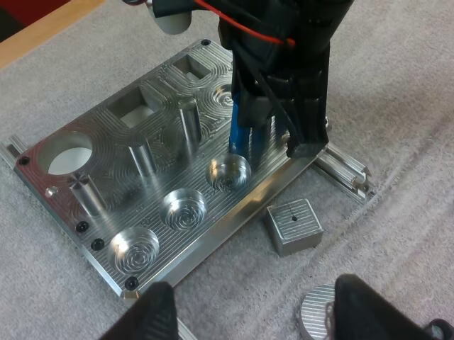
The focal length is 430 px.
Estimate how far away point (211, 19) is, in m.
0.59
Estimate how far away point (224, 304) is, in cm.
37.4
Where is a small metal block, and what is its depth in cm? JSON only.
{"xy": [295, 228], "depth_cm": 38.0}
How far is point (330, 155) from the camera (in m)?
0.43
